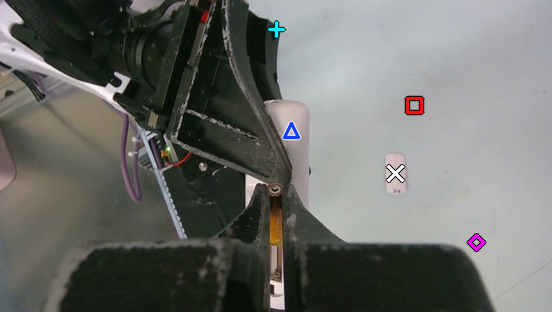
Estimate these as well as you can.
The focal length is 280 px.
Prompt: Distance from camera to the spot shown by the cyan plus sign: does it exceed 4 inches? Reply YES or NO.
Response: YES.

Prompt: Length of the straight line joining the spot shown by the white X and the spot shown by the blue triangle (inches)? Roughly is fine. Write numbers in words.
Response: Eleven inches.

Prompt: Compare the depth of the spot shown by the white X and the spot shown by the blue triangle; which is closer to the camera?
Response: The spot shown by the blue triangle.

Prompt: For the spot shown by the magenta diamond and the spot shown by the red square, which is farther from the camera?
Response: The spot shown by the red square.

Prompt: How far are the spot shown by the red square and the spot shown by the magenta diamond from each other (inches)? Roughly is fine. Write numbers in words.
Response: Eight inches.

